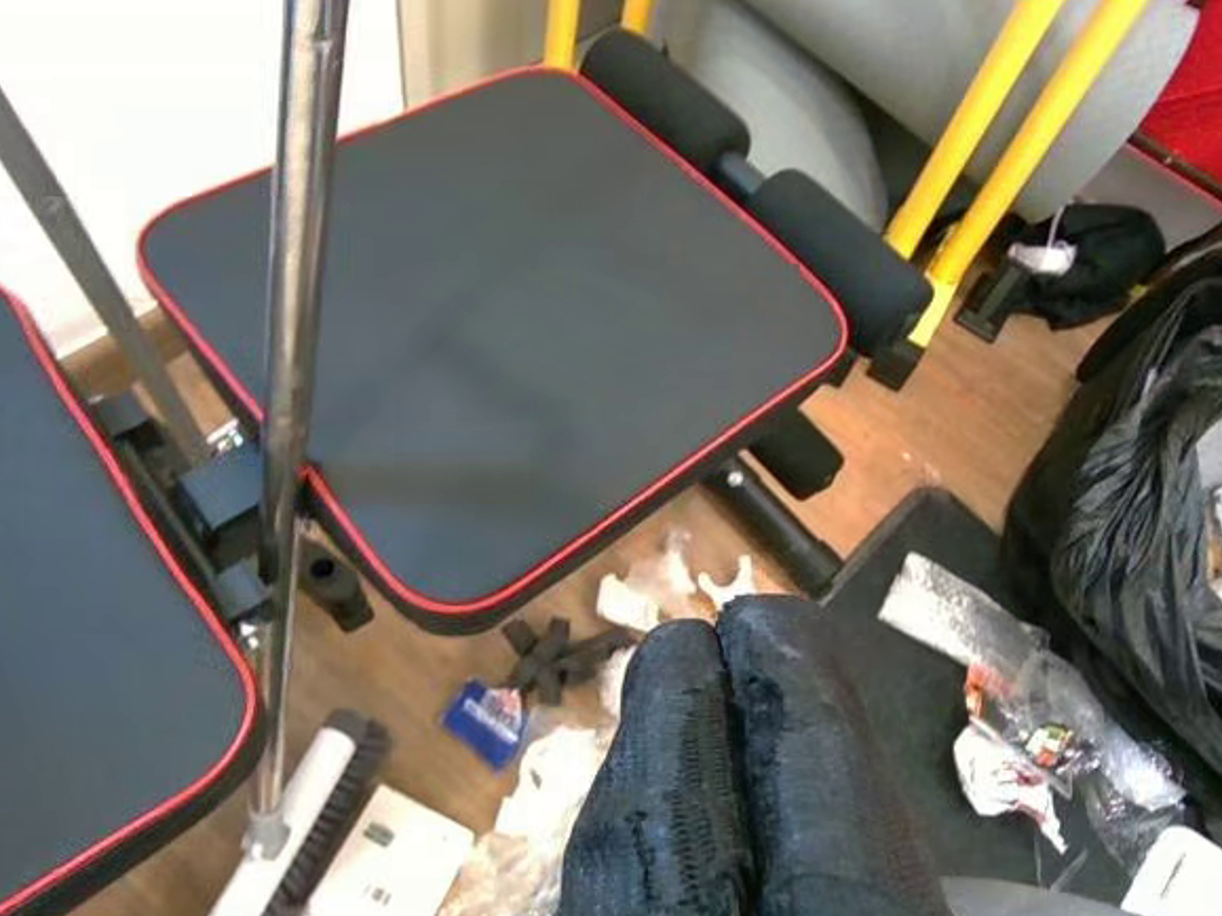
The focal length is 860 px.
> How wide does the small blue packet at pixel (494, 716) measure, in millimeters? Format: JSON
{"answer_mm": 67}
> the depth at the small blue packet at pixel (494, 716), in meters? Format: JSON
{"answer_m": 0.716}
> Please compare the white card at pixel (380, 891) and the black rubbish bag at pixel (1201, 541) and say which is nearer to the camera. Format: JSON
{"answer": "white card"}
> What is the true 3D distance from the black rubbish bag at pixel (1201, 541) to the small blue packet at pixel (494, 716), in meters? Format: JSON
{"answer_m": 0.641}
